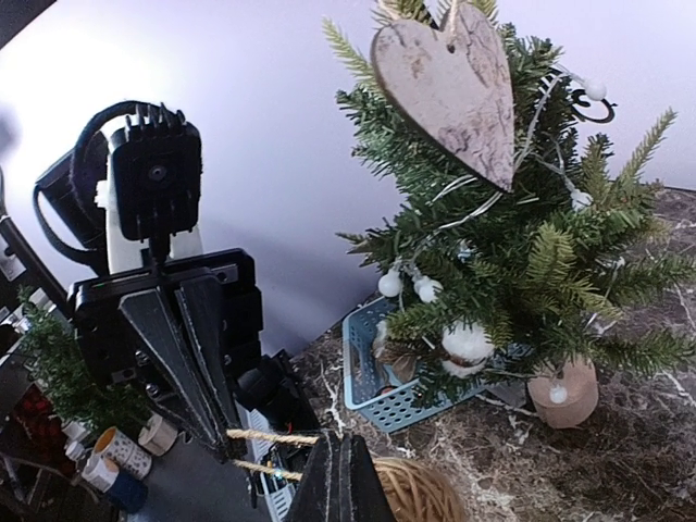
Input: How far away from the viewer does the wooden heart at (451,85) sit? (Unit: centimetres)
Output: 12.0 centimetres
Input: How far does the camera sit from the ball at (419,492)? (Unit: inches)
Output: 4.2 inches
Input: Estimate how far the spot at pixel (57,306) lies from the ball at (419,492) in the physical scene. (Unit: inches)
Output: 30.6 inches
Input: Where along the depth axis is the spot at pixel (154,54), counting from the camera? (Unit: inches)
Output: 22.8 inches
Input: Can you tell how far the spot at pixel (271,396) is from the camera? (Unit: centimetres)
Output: 56.7 centimetres
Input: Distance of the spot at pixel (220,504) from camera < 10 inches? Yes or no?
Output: No
